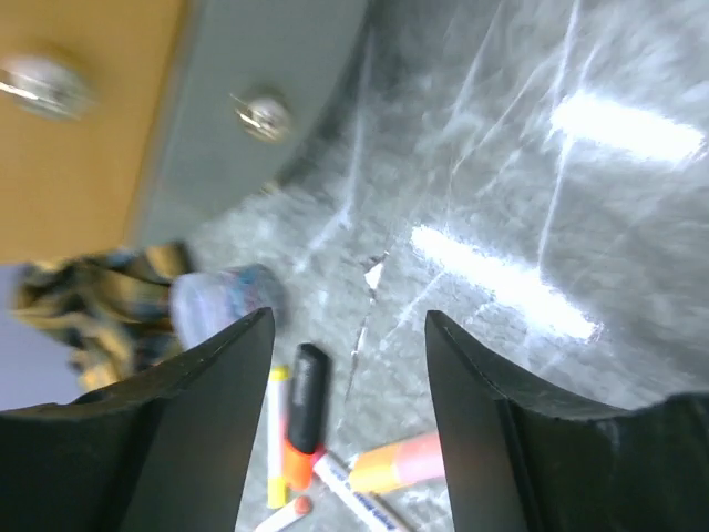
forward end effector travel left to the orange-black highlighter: 3.7 centimeters
